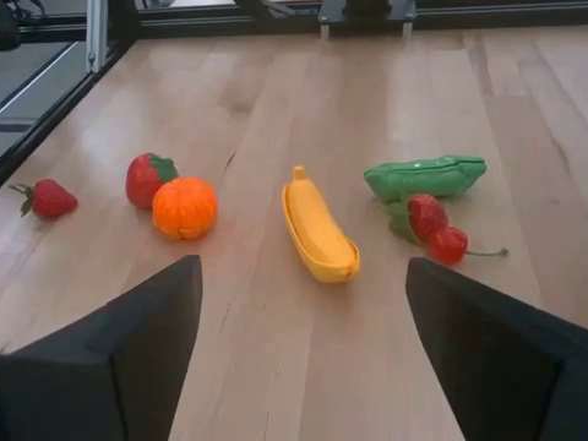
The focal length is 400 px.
**Tell me how far the end effector's fingertips are from the red fruit at column 152, row 170.**
25.2cm.

**Estimate the straight-line distance from the gripper tips to the green pea pod at column 441, row 177.**
23.8cm.

